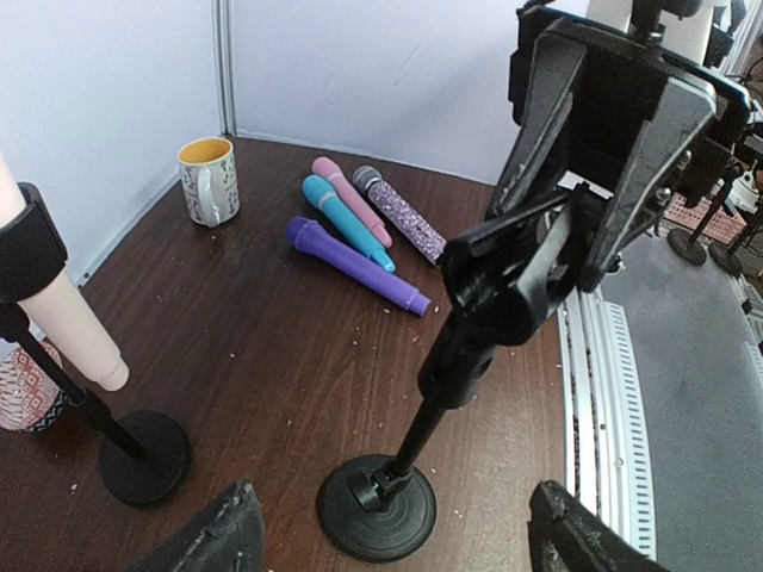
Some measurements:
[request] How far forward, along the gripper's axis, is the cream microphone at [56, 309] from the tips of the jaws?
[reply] Approx. 3.1 in.
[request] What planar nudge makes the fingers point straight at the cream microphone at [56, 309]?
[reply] Left 7.0 in and up 0.6 in.
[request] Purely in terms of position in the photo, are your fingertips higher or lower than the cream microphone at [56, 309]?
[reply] Lower.
